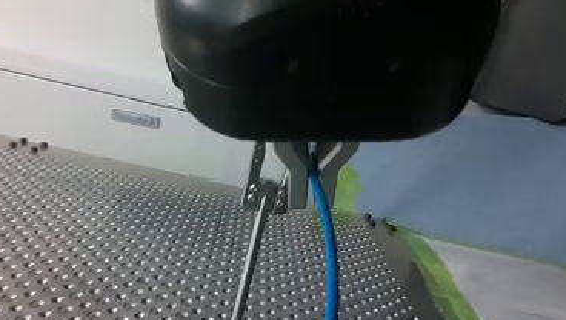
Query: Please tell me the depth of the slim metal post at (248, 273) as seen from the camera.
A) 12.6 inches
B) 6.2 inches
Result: A) 12.6 inches
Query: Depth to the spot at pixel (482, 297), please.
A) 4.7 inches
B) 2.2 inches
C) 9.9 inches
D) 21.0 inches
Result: D) 21.0 inches
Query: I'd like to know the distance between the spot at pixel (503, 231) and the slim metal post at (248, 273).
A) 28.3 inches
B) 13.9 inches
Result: A) 28.3 inches
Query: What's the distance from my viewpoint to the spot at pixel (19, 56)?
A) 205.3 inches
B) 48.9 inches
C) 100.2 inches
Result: B) 48.9 inches
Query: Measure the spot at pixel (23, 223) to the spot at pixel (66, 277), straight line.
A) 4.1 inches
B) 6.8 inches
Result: A) 4.1 inches
